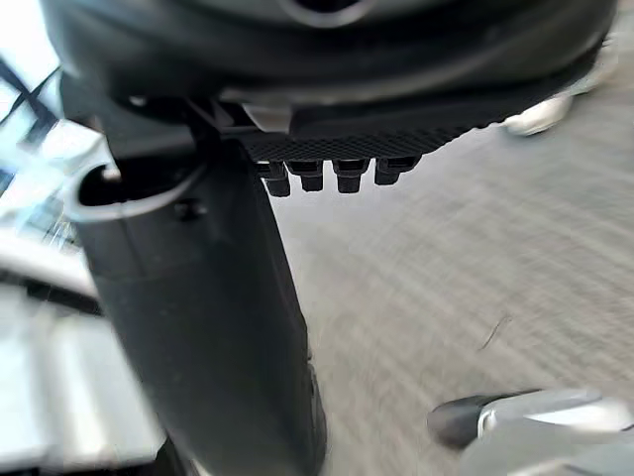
Input: Tell me the distance from the viewpoint to point [454, 418]. [inches]
Output: The camera is 19.2 inches from point [454, 418].
Input: Distance of point [388, 308] from the lens (inches)?
Output: Depth: 24.5 inches.
Input: Please tell me the depth of point [350, 438] as seen from the camera. [inches]
Output: Its depth is about 21.6 inches.
